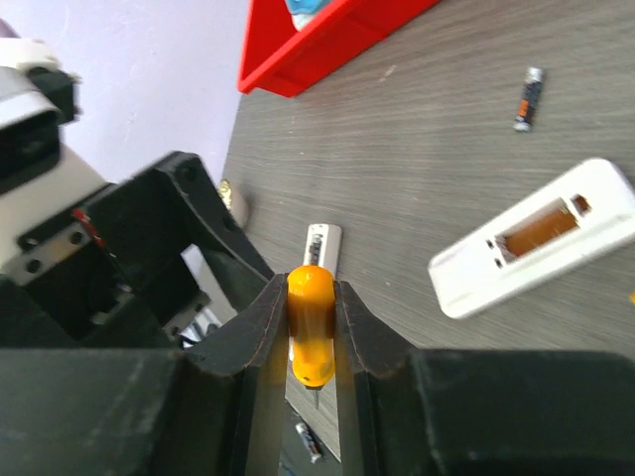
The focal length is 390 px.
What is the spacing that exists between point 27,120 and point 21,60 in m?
0.023

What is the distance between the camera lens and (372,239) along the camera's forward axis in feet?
1.216

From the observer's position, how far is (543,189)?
0.755 ft

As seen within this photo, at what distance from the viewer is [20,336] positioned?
0.460 feet

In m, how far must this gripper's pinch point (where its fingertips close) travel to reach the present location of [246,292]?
0.074

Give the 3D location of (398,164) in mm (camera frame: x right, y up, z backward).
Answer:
(73, 68, -358)

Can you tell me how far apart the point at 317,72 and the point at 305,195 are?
0.497ft

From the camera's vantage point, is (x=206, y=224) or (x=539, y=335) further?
(x=539, y=335)

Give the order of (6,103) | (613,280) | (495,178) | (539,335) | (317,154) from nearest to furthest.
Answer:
(6,103)
(613,280)
(539,335)
(495,178)
(317,154)

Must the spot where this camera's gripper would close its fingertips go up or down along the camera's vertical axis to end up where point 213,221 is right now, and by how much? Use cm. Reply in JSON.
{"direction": "up", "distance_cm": 2.6}

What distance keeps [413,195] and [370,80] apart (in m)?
0.153

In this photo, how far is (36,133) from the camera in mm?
148

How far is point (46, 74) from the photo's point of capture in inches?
5.72

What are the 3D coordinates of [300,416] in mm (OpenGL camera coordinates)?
(-20, -193, -416)

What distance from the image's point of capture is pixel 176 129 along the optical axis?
738 millimetres

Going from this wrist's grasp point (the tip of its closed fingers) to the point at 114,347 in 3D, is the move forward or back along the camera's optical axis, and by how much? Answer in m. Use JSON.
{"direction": "forward", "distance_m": 0.036}

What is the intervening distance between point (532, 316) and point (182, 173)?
0.724ft

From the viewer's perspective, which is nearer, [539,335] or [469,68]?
[539,335]

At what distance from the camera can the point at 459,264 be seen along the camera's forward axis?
0.263 metres

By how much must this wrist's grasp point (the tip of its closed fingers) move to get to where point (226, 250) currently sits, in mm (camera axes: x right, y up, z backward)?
(-44, 11, -49)

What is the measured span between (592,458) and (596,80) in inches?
10.77

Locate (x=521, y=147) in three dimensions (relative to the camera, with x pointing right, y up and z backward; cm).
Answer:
(13.8, 6.2, -26.3)

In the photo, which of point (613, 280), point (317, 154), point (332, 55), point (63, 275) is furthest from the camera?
point (317, 154)

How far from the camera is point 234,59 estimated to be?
0.765 meters

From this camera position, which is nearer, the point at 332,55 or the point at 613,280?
the point at 613,280

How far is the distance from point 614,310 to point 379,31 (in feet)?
1.049

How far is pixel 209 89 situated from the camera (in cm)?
75.3
